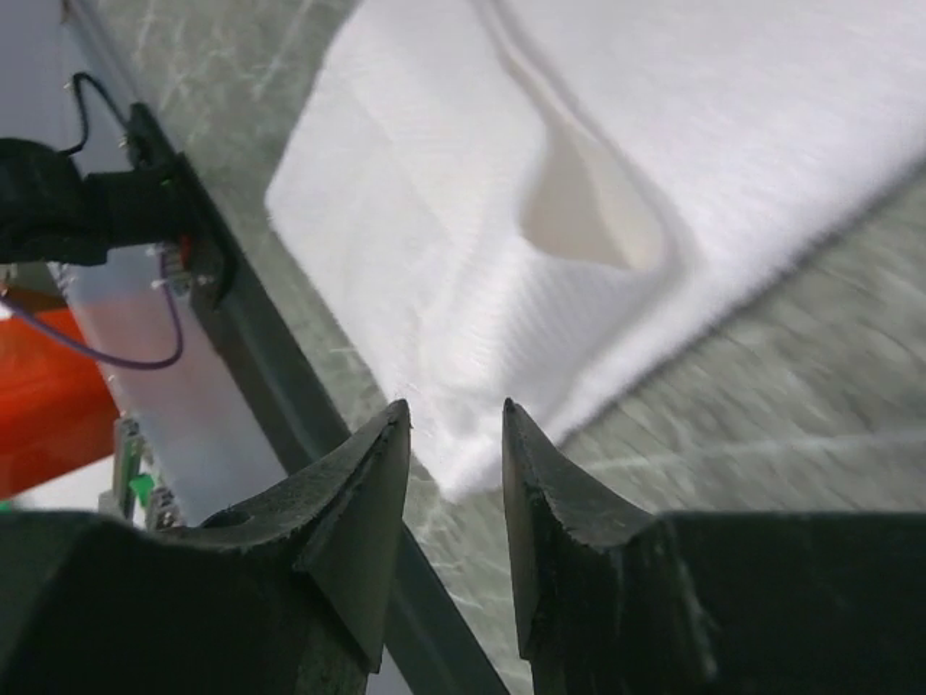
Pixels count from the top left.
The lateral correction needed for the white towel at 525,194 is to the right.
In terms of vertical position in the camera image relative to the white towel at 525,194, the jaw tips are further down.
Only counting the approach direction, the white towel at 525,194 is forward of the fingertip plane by 10 centimeters.
